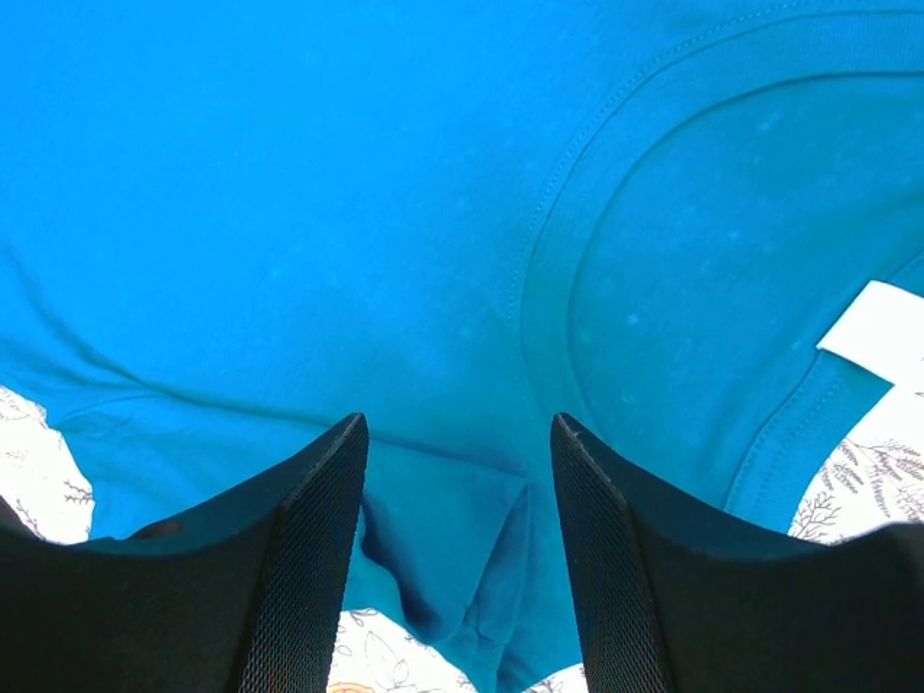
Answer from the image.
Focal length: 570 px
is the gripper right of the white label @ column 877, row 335 No
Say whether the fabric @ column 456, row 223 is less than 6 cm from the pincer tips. No
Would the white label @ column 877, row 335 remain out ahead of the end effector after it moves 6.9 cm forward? No
